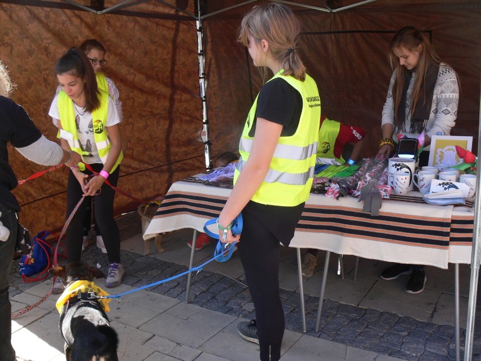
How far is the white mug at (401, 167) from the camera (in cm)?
276.4
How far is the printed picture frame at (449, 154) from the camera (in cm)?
288.3
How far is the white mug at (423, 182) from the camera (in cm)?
266.8
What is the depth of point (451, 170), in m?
2.666
